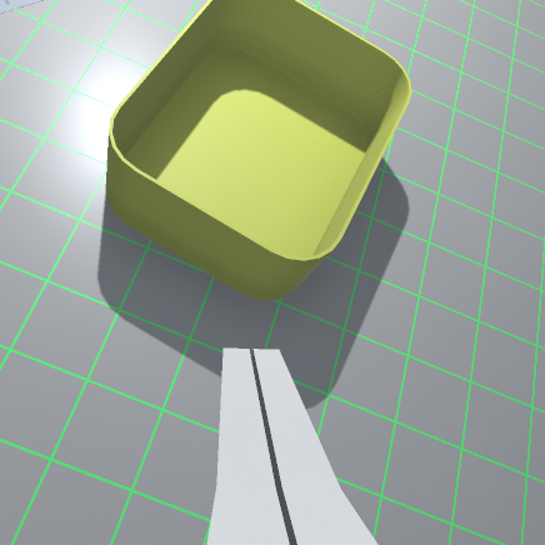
lateral correction for the bin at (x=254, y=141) (m; count left as positive) = -0.027
the bin forward separation from the gripper tips along the gripper's pointing direction (m) = 0.361
the point at (x=138, y=20) left-right relation to gripper = left
the point at (x=138, y=20) forward distance from tips along the gripper's pointing direction (m) = 0.428
the point at (x=118, y=68) lateral side relative to the gripper = left
fingers to the point at (x=118, y=68) forward along the approach axis (m) = 0.386
